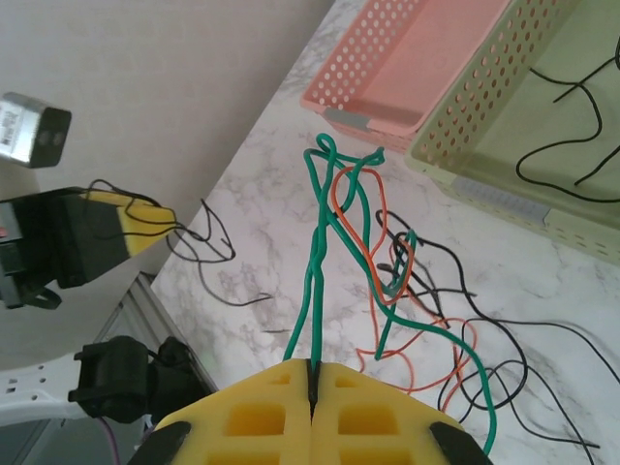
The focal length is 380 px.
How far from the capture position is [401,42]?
1.845ft

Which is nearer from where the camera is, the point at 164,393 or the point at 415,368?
the point at 415,368

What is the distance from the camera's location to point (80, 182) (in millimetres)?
641

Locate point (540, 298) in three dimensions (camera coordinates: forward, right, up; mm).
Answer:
(323, 196, -54)

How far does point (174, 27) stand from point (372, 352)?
24.06 inches

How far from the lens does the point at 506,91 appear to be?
0.405m

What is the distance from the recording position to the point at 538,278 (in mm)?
330

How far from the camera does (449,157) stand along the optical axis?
39.9 centimetres

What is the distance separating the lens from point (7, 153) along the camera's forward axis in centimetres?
23.6

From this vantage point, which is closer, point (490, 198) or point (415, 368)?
point (490, 198)

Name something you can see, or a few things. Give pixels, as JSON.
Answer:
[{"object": "green cable", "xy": [316, 262]}]

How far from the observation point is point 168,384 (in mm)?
489

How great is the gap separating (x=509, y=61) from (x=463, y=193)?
182 millimetres

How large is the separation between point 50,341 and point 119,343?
0.356 m

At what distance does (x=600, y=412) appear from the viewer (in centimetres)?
27.1

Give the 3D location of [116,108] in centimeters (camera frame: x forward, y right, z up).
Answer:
(63.4, -32.3, 21.1)

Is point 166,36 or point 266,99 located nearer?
point 166,36

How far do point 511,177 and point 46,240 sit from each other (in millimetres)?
400
